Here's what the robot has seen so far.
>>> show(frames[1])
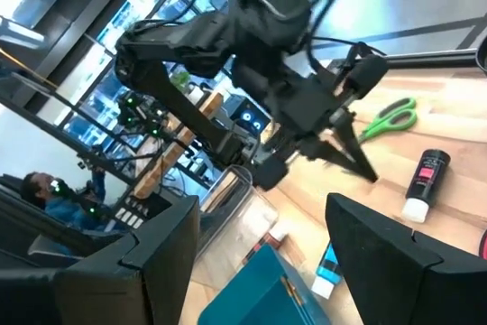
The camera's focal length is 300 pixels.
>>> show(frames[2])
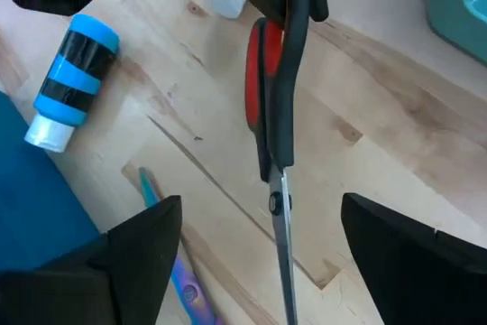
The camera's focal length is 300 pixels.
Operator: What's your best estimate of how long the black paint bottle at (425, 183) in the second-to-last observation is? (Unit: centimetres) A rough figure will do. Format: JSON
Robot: {"estimate_cm": 10}
